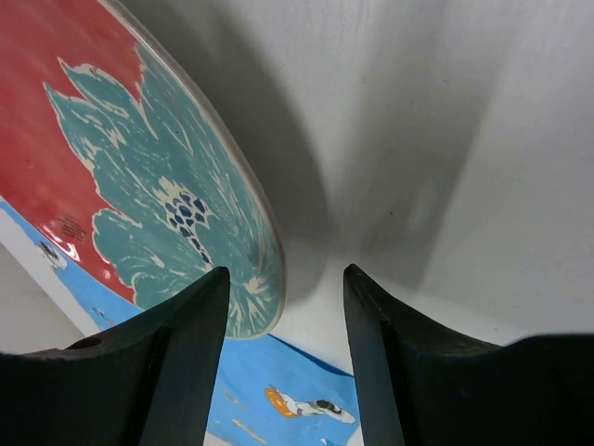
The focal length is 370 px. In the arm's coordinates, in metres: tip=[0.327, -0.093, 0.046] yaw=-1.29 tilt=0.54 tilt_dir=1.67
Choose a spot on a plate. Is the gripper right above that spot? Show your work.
Plate: at (128, 185)
Going straight down, the gripper lands at: (285, 273)
Error right in the image ≈ -0.093 m
Error up in the image ≈ 0.007 m
Image right, in the arm's axes = (cos(yaw), sin(yaw)) = (cos(-1.29), sin(-1.29)) = (0.277, -0.961)
Image up, in the arm's axes = (-sin(yaw), cos(yaw)) = (0.961, 0.277)
Move = error right × image right + error up × image up = -0.093 × (0.277, -0.961) + 0.007 × (0.961, 0.277) = (-0.019, 0.091) m
Goal = tip + move = (0.327, -0.093) + (-0.019, 0.091) = (0.308, -0.002) m
Length of the move = √((-0.019)² + 0.091²) = 0.093 m
Lined up (within 0.02 m)? 0.093 ≥ 0.02, so no
